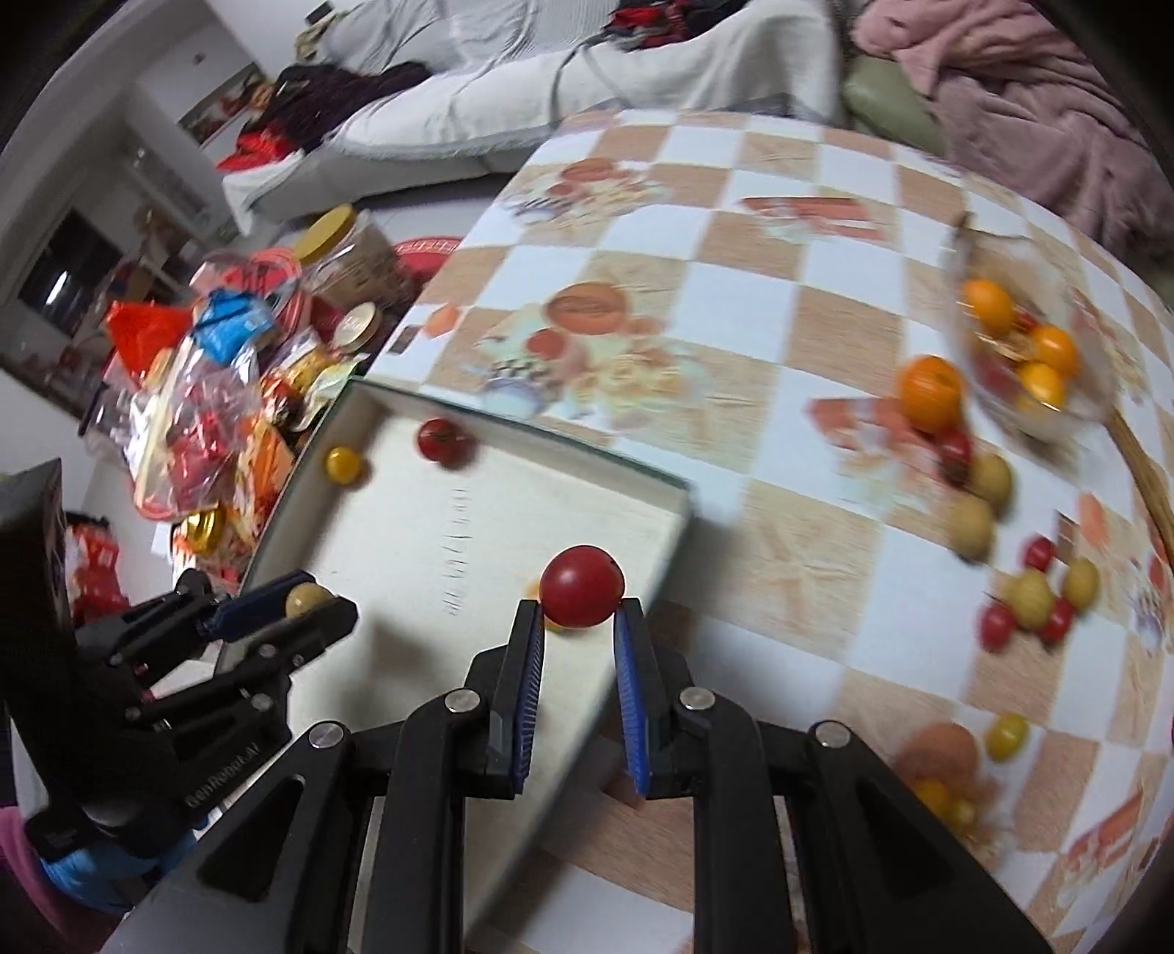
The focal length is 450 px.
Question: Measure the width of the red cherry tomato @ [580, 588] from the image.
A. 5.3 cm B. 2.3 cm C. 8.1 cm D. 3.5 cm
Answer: B. 2.3 cm

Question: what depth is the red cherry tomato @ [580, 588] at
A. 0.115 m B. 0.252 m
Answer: A. 0.115 m

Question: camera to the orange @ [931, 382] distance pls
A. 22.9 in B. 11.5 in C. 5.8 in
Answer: C. 5.8 in

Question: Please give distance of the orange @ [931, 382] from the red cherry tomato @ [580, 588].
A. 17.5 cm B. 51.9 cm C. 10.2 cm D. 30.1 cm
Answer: A. 17.5 cm

